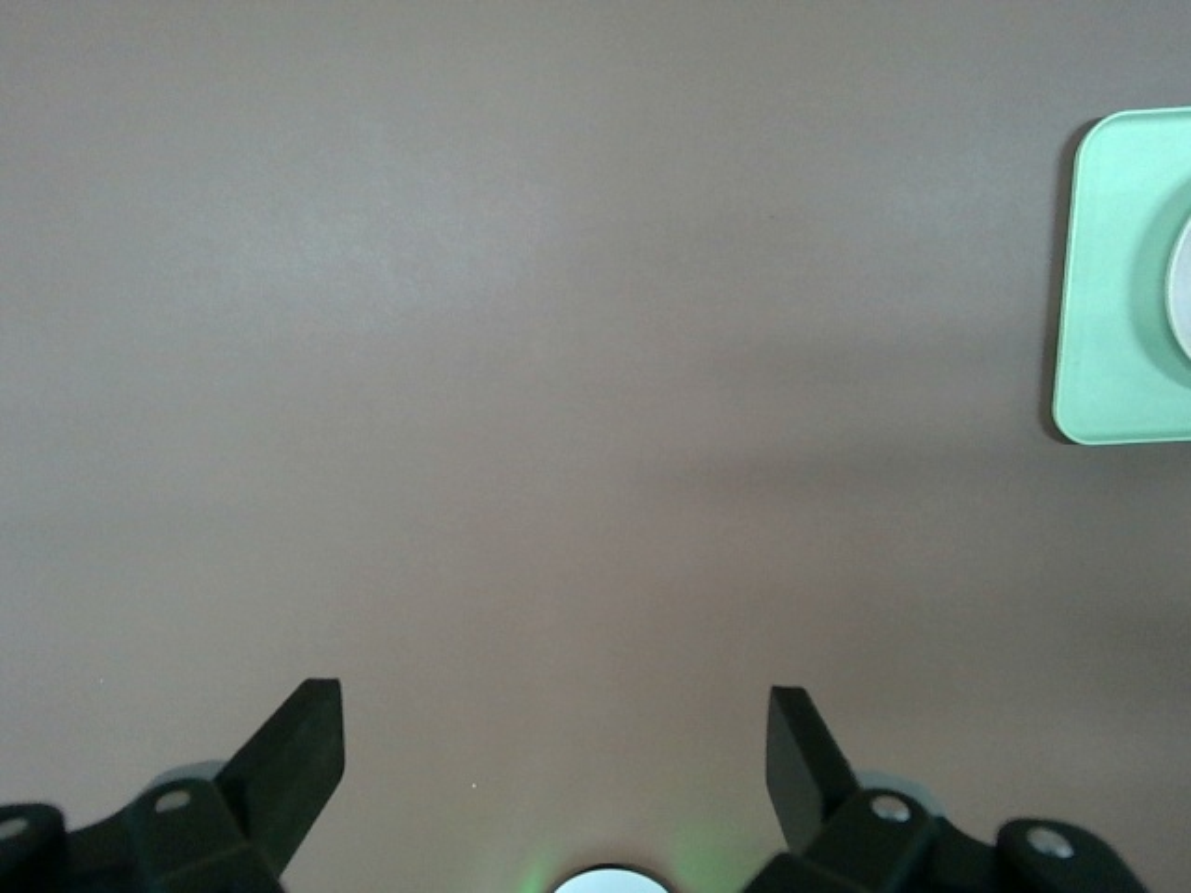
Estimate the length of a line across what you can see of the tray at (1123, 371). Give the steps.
Actual size ~ 26.7 cm
Opposite edges: (1122, 112), (1122, 441)
Apparent size = 441 - 112 = 329 px
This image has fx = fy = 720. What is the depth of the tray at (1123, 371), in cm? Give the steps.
Depth = focal length * actual size / apparent size = 720 * 26.7 / 329 = 58.4 cm
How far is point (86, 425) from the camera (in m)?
0.63
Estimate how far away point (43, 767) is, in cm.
71.0
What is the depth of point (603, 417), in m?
0.63
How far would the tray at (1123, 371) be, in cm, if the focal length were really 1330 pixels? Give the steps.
Depth = focal length * actual size / apparent size = 1330 * 26.7 / 329 = 107.9 cm
